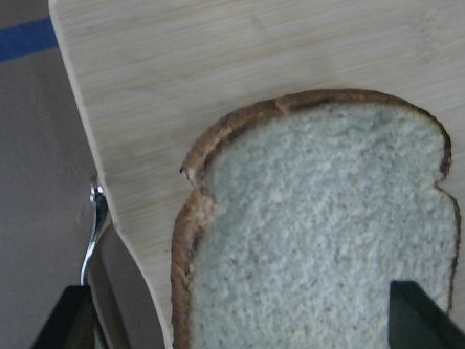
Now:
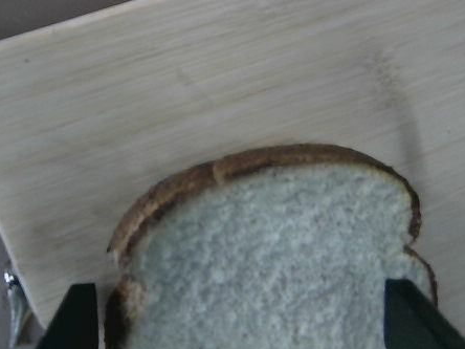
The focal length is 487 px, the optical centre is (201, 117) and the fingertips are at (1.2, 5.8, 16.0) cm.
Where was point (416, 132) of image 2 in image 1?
[449, 87]
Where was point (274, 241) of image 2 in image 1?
[326, 169]
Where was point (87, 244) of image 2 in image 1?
[164, 164]
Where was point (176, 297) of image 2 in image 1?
[240, 212]
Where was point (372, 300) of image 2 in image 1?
[404, 228]
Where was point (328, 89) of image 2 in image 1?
[378, 42]
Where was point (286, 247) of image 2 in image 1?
[335, 176]
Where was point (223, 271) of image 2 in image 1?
[281, 192]
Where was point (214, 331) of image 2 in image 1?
[269, 245]
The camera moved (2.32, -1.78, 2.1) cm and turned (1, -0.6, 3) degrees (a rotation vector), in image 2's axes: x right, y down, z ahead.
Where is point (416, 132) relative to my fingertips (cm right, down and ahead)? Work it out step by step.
Match in image 1: (449, 87)
Lens distortion: small
With the camera's turn undone = (449, 87) rotated by (-1, 0.6, -3) degrees = (453, 82)
Parallax in y = 82 - 132 = -50 px
Pixels from centre = 82 - 117 = -35 px
Depth = (focal length * move down - pixels from centre * move ahead) / parallax = (487 * (-1.78) - (-35) * 2.1) / (-50) = (-866.86 - (-73.5)) / (-50) = -793.36 / (-50) = 15.9 cm
Right of the camera = (x - centre x) * depth / focal length = (416 - 201) * 15.9 / 487 = 7.0 cm
Down from the camera = (y - centre y) * depth / focal length = (132 - 117) * 15.9 / 487 = 0.5 cm
From the fingertips = (right, down, depth) - fingertips = (7.0, 0.5, 15.9) - (1.2, 5.8, 16.0) = (5.8, -5.3, -0.1) cm
If I closed now, would that point be between the fingertips? no
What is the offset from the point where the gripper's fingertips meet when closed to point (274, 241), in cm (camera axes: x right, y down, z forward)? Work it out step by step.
Match in image 1: (326, 169)
Lens distortion: small
With the camera's turn undone = (326, 169) rotated by (-1, 0.6, -3) degrees = (334, 171)
Parallax in y = 171 - 241 = -70 px
Pixels from centre = 171 - 117 = 54 px
Depth = (focal length * move down - pixels from centre * move ahead) / parallax = (487 * (-1.78) - 54 * 2.1) / (-70) = (-866.86 - 113.4) / (-70) = -980.26 / (-70) = 14.0 cm
Right of the camera = (x - centre x) * depth / focal length = (274 - 201) * 14.0 / 487 = 2.1 cm
Down from the camera = (y - centre y) * depth / focal length = (241 - 117) * 14.0 / 487 = 3.6 cm
From the fingertips = (right, down, depth) - fingertips = (2.1, 3.6, 14.0) - (1.2, 5.8, 16.0) = (0.9, -2.2, -2.0) cm
If I closed now, would that point be between the fingertips? no
